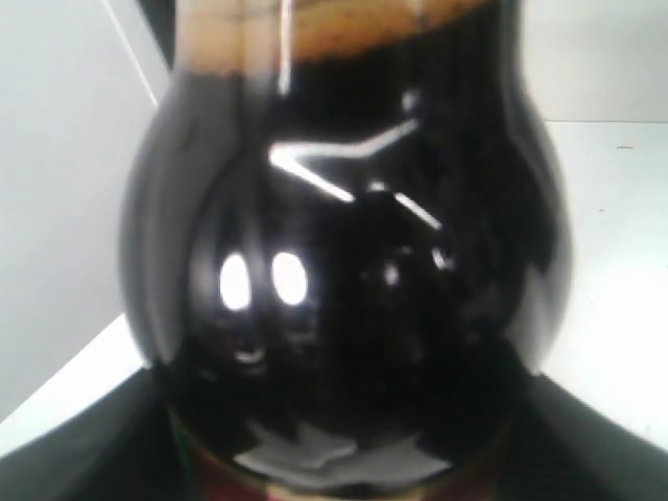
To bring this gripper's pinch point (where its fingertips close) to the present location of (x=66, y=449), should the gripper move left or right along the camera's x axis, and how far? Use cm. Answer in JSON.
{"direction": "left", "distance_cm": 3.8}

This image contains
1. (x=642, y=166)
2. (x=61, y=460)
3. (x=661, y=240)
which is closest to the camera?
(x=61, y=460)

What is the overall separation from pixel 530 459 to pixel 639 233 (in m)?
0.376

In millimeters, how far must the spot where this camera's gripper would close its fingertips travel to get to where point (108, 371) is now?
346

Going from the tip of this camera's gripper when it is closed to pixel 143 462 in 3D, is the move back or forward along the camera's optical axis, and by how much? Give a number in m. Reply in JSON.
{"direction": "back", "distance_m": 0.040}

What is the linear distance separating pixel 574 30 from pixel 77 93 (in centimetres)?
71.2

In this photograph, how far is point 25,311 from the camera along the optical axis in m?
0.772

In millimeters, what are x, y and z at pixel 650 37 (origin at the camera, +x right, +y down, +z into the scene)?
(394, -235, 642)

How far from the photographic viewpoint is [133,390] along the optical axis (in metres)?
0.087

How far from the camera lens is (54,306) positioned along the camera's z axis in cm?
80.7

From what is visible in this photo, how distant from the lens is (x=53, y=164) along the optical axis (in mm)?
772

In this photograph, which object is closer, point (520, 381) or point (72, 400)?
point (520, 381)

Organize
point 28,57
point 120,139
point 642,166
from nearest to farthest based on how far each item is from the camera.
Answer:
point 642,166 < point 28,57 < point 120,139

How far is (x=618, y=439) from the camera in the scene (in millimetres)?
74

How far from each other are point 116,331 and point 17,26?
50.6 cm

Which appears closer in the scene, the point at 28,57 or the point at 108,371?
the point at 108,371

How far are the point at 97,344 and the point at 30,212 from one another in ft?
1.386

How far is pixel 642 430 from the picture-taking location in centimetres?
27.9

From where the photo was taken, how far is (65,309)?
0.820 m

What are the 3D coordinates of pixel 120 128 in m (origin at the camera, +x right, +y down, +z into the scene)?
(-0.350, -0.162, 0.854)

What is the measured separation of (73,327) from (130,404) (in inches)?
33.44

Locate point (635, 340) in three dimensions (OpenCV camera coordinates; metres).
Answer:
(0.191, 0.072, 0.327)

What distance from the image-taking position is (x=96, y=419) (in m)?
0.079

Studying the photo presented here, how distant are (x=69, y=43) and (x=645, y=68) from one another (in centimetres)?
78.0

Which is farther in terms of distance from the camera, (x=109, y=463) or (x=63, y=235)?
(x=63, y=235)

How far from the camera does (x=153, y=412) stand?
0.274ft

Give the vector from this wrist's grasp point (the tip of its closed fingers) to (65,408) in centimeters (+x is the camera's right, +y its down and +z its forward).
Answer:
(-20.0, 10.3, 26.5)
